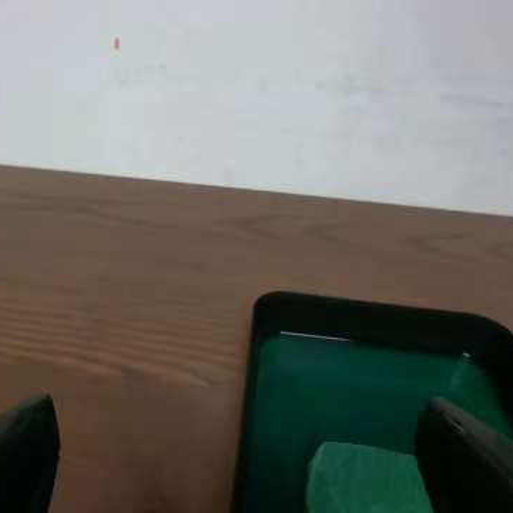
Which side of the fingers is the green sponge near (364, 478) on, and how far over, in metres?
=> right by 0.065m
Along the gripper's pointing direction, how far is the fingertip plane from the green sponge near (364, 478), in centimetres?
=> ~9.1cm
